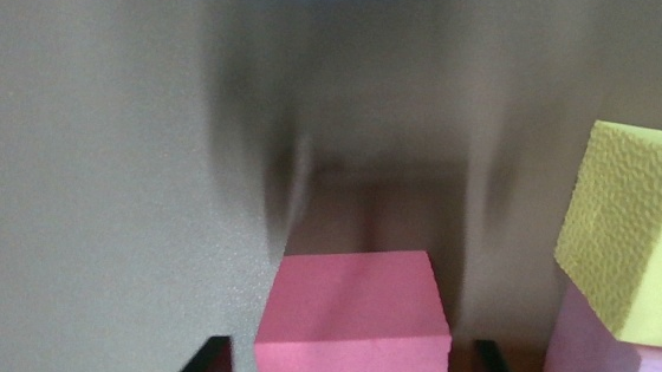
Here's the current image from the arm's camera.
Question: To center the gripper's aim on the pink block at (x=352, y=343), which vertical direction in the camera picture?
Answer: up

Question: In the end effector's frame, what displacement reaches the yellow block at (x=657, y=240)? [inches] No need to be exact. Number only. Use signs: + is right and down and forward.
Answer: +3, -2, -1

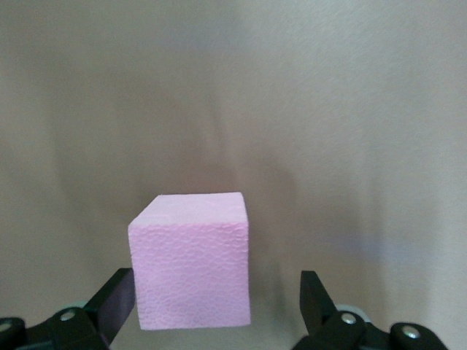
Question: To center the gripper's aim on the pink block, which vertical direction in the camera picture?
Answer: up

